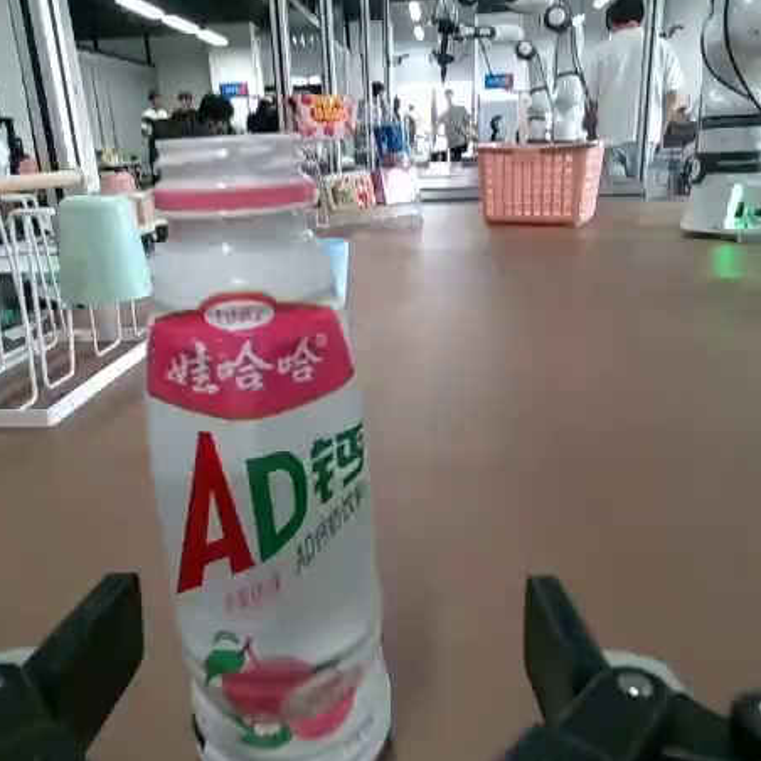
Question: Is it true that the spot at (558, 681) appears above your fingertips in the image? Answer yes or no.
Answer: No

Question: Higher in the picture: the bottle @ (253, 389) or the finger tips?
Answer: The bottle @ (253, 389)

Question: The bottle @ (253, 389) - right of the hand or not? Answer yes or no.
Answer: No

